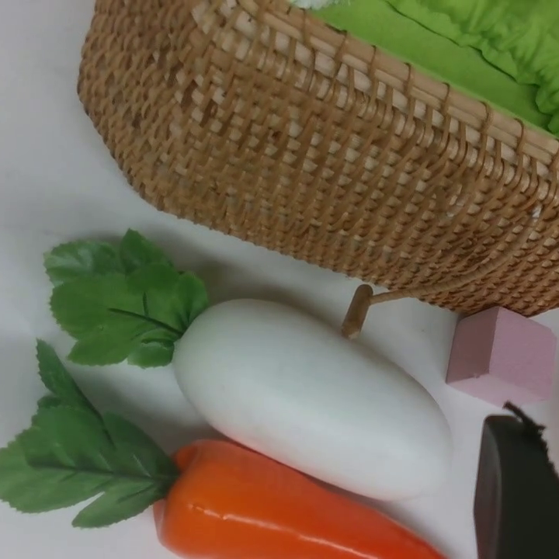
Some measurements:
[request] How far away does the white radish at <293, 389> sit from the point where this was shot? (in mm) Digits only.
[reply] 262
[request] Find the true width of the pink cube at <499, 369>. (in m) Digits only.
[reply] 0.049
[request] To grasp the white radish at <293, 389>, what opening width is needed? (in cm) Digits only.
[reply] 5.4
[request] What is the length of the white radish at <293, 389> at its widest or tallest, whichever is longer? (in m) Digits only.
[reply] 0.123
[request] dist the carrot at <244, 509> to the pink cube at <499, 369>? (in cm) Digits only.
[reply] 14.0
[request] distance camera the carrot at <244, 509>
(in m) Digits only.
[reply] 0.252
